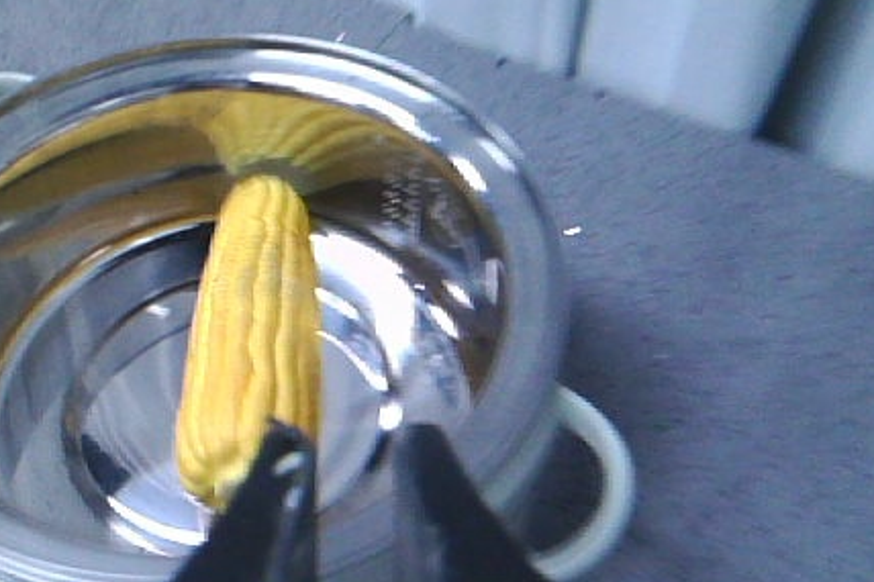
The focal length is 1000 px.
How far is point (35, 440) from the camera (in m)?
0.403
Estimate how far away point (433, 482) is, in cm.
9.9
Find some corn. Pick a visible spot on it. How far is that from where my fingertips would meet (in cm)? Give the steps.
Where the fingertips would meet: pixel (357, 495), depth ≈ 11.7 cm
Corn: pixel (254, 335), depth ≈ 35.3 cm
Forward = object depth - fingertip depth = 35.3 - 11.7 = 23.6 cm
Right of the fingertips ≈ -3.5 cm
Down from the fingertips ≈ 0.8 cm
Distance = √(forward² + right² + down²) = √(23.6² + (-3.5)² + 0.8²) = 23.9 cm
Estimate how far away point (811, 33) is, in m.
0.557
